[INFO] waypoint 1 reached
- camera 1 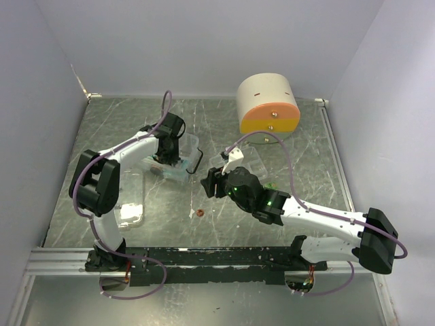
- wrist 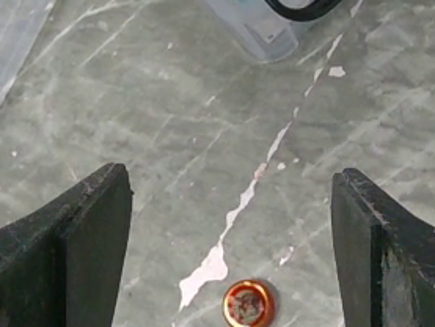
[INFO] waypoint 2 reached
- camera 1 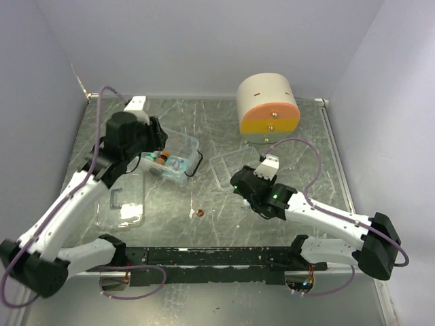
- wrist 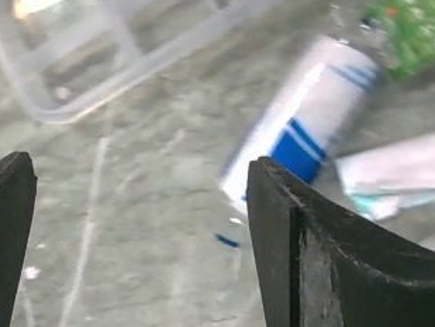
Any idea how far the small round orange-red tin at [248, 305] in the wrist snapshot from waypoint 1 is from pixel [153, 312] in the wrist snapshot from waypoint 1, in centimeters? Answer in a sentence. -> The estimated distance from pixel [153, 312] in the wrist snapshot from waypoint 1 to the small round orange-red tin at [248, 305] in the wrist snapshot from waypoint 1 is 5.6 cm.
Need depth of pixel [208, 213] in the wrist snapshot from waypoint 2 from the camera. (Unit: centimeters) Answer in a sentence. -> Seen from the camera, pixel [208, 213] in the wrist snapshot from waypoint 2 lies at a depth of 27.1 cm.
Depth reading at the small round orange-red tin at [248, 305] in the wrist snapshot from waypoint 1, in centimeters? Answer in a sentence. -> The small round orange-red tin at [248, 305] in the wrist snapshot from waypoint 1 sits 31.7 cm from the camera.
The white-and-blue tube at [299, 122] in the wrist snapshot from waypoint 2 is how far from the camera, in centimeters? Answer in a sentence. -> The white-and-blue tube at [299, 122] in the wrist snapshot from waypoint 2 lies at roughly 23.0 cm from the camera.
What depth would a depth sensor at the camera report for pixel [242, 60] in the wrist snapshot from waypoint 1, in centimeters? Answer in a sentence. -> Along the camera's viewing axis, pixel [242, 60] in the wrist snapshot from waypoint 1 is 35.6 cm out.
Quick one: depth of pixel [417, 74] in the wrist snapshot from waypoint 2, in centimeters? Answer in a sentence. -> The distance between the lens and pixel [417, 74] in the wrist snapshot from waypoint 2 is 25.3 cm.
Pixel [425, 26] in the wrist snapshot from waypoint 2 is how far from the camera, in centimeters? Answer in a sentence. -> From where the picture was taken, pixel [425, 26] in the wrist snapshot from waypoint 2 is about 22.9 cm away.
